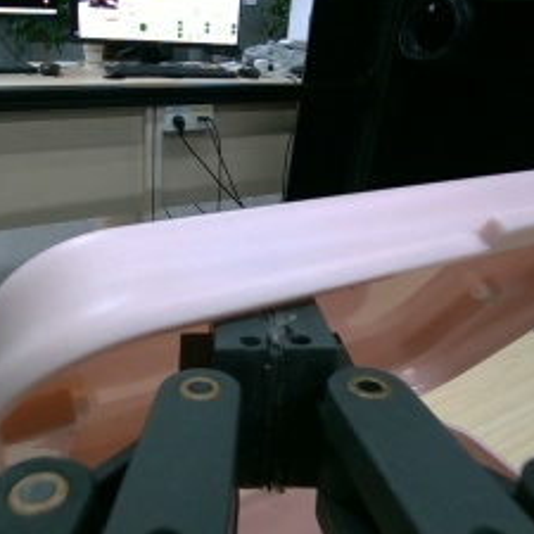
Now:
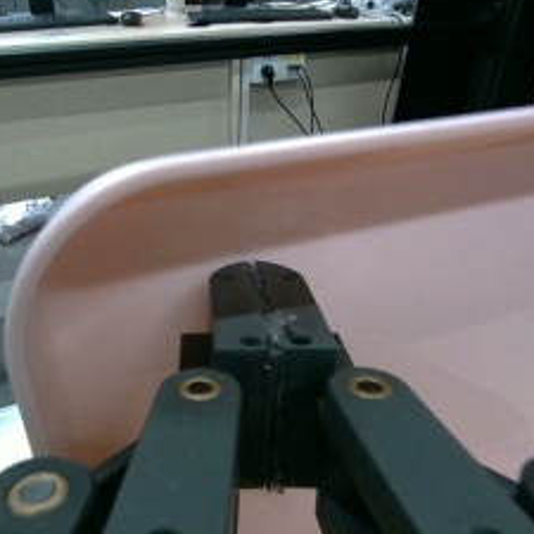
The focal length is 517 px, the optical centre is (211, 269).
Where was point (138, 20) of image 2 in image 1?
[57, 70]
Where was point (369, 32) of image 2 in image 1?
[266, 88]
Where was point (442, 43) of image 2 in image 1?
[328, 102]
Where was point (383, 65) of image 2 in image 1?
[281, 120]
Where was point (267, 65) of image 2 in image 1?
[178, 115]
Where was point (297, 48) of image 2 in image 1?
[205, 100]
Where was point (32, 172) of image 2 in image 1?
out of view
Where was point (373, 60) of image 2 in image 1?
[273, 115]
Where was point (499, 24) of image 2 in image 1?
[373, 88]
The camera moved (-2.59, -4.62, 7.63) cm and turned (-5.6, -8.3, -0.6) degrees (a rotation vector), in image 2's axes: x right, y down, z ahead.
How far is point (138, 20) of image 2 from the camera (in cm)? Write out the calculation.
Match in image 1: (57, 70)
Lens distortion: small
Without the rotation = (57, 70) rotated by (5.6, 8.3, 0.6) degrees = (133, 16)
Disparity in x = 133 − 138 = -5 px, too small to triangulate
Depth by eye ≈ 140.0 cm
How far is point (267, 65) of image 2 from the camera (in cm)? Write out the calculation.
Match in image 1: (178, 115)
Lens distortion: small
Without the rotation = (178, 115) rotated by (5.6, 8.3, 0.6) degrees = (255, 58)
Disparity in x = 255 − 267 = -12 px
Pixels from centre = 255 − 211 = 44 px
Depth = (focal length × move right − pixels from centre × move ahead) ÷ disparity = (517 × (-2.59) − 44 × 7.63) ÷ (-12) = (-1339.03 − 335.72) ÷ (-12) = -1674.75 ÷ (-12) = 139.6 cm
